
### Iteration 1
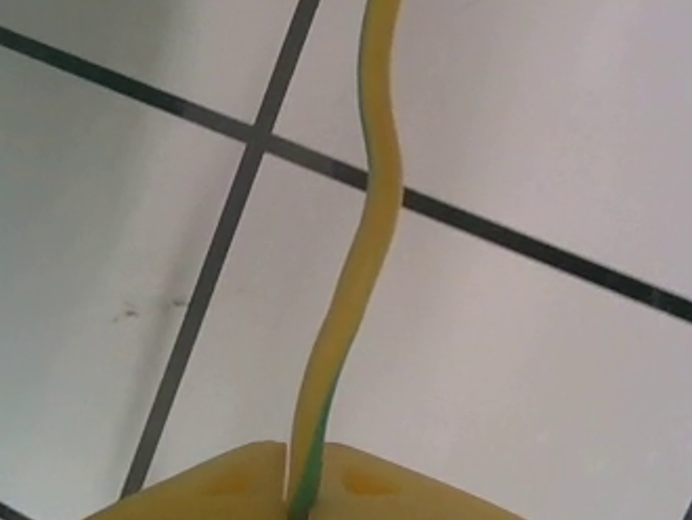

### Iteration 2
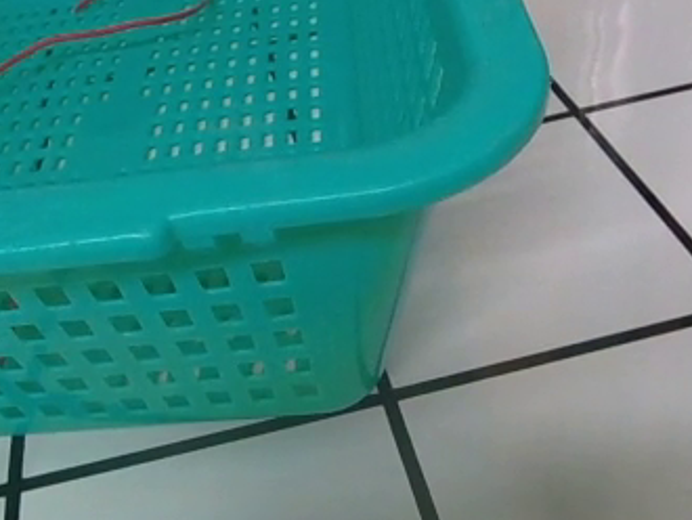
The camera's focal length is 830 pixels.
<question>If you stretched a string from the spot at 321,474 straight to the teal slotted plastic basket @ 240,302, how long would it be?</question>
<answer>7 cm</answer>
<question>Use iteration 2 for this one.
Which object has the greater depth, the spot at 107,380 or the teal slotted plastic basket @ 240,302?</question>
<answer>The spot at 107,380</answer>
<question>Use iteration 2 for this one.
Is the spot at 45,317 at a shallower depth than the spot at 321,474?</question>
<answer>Yes</answer>
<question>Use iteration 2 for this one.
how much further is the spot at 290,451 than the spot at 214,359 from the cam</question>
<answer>3 cm</answer>
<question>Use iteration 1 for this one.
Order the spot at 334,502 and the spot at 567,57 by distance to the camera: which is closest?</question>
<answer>The spot at 334,502</answer>
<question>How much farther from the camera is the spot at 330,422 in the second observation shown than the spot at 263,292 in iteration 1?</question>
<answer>5 cm</answer>
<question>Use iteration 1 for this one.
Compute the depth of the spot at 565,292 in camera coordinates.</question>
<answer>16 cm</answer>
